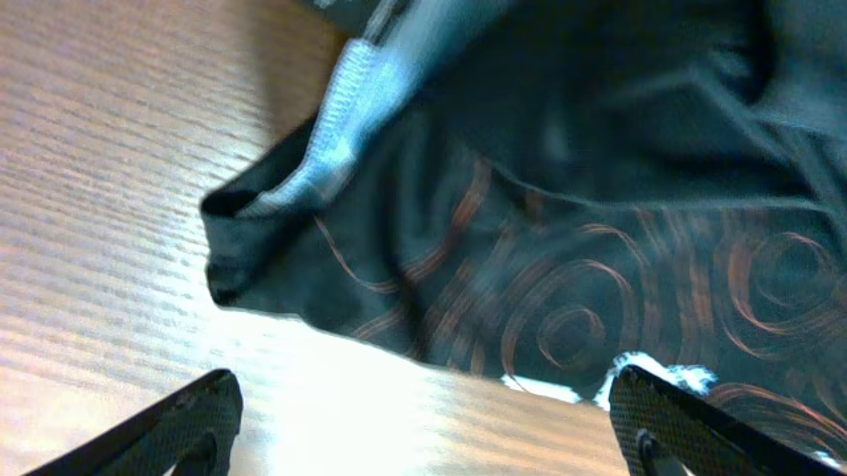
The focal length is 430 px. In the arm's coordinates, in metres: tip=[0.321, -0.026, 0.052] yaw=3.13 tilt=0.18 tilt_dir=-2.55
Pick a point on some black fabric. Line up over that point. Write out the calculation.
Black fabric: at (586, 213)
Going straight down, the gripper lands at: (398, 274)
Error right in the picture ≈ 0.068 m
Error up in the picture ≈ 0.021 m
Picture right, in the arm's axes = (cos(yaw), sin(yaw)) = (cos(3.13), sin(3.13)) = (-1.000, 0.012)
Picture up, in the arm's axes = (-sin(yaw), cos(yaw)) = (-0.012, -1.000)
Move = error right × picture right + error up × picture up = 0.068 × (-1.000, 0.012) + 0.021 × (-0.012, -1.000) = (-0.068, -0.020) m
New position = tip + move = (0.321, -0.026) + (-0.068, -0.020) = (0.253, -0.046) m
Length of the move = √((-0.068)² + (-0.020)²) = 0.071 m
Lined up before moving (within 0.02 m)? 0.071 ≥ 0.02, so no
